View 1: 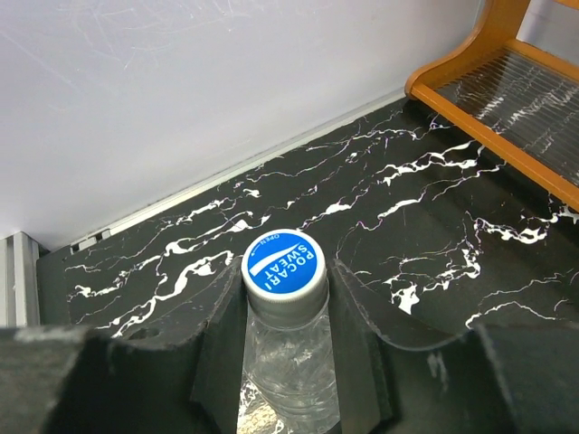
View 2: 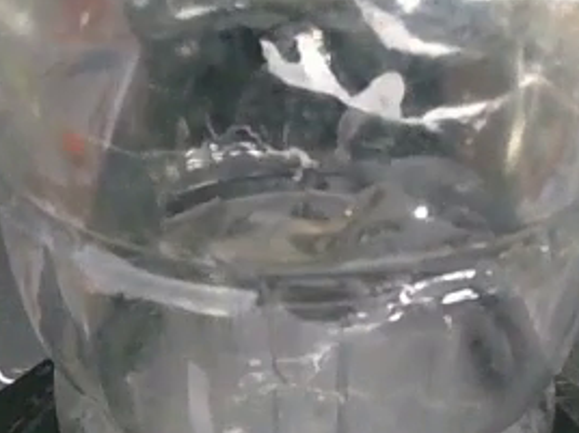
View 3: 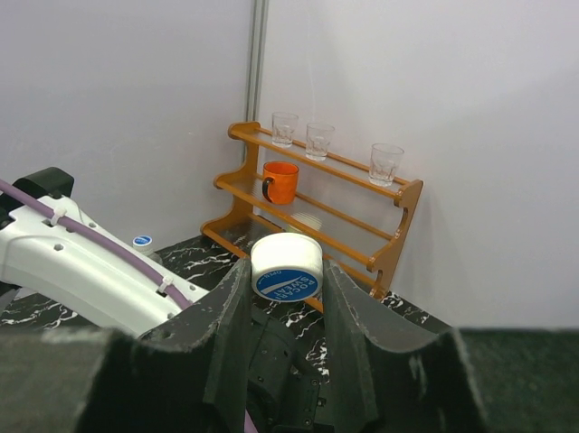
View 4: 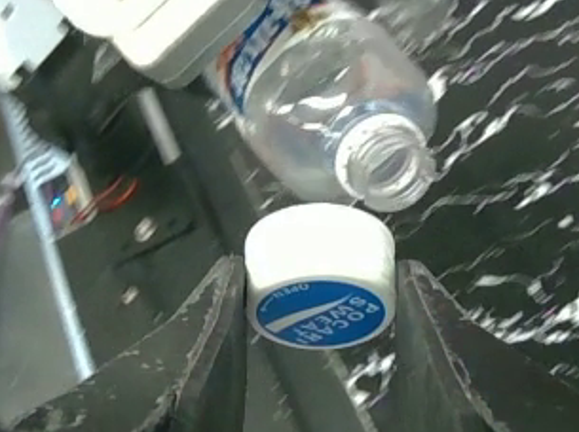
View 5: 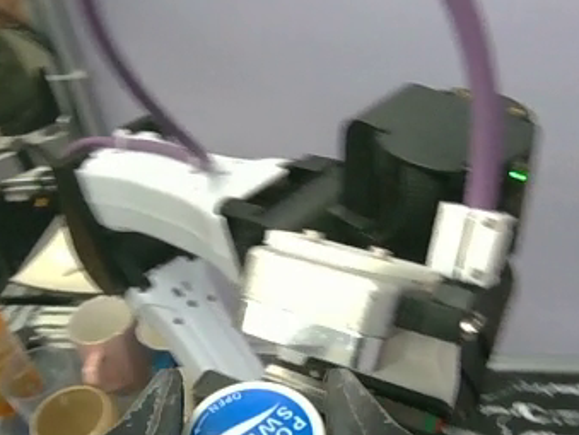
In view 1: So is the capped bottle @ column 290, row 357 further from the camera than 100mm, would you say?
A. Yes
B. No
A

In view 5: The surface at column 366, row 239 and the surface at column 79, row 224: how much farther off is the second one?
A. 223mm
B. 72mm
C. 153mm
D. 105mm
A

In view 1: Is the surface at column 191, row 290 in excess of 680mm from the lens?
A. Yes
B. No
B

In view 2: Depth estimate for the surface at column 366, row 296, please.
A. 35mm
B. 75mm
B

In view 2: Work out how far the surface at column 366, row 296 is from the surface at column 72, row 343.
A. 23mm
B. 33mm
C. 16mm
B

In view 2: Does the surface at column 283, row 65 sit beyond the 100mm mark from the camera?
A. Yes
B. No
B

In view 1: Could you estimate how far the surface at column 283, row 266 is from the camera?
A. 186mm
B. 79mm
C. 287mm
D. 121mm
D

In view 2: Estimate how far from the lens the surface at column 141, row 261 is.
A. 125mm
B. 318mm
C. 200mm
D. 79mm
D

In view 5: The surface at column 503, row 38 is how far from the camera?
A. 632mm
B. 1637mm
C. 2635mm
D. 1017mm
A

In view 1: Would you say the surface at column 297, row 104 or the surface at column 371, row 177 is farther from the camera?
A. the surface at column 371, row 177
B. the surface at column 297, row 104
B

